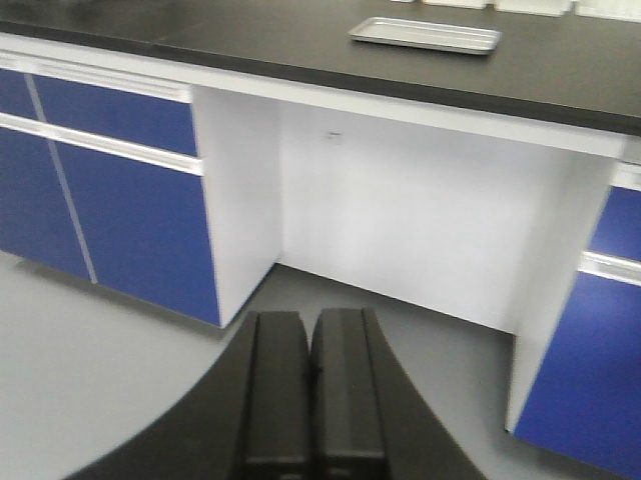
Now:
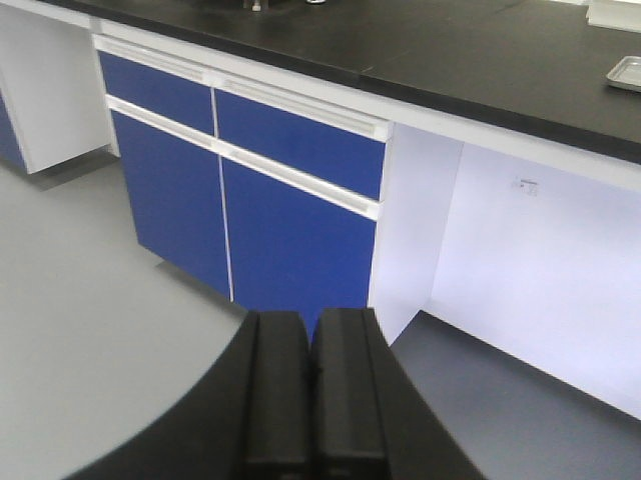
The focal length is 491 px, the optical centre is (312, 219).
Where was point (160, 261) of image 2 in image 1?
[19, 260]
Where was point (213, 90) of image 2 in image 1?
[30, 76]
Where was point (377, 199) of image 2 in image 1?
[197, 156]
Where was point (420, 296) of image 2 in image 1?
[272, 250]
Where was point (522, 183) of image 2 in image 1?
[330, 135]
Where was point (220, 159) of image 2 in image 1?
[52, 142]
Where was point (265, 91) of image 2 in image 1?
[78, 70]
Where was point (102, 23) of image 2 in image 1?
out of view
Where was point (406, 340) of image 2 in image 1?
[267, 291]
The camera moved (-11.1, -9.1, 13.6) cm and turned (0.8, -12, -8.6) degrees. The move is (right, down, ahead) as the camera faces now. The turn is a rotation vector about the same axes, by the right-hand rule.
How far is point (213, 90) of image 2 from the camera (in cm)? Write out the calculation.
In image 1: (30, 76)
Lens distortion: small
Corrected for the turn = (30, 76) rotated by (-0.8, 12, 8.6) degrees = (175, 66)
Shift in x = 175 - 213 = -38 px
Pixels from centre = 175 - 312 = -137 px
Depth = (focal length * move right - pixels from centre * move ahead) / shift = (491 * (-11.1) - (-137) * 13.6) / (-38) = (-5450.1 - (-1863.2)) / (-38) = -3586.9 / (-38) = 94.4 cm
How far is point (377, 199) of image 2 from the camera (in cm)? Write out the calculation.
In image 1: (197, 156)
Lens distortion: small
Corrected for the turn = (197, 156) rotated by (-0.8, 12, 8.6) degrees = (311, 156)
Shift in x = 311 - 377 = -66 px
Pixels from centre = 311 - 312 = -1 px
Depth = (focal length * move right - pixels from centre * move ahead) / shift = (491 * (-11.1) - (-1) * 13.6) / (-66) = (-5450.1 - (-13.6)) / (-66) = -5436.5 / (-66) = 82.4 cm
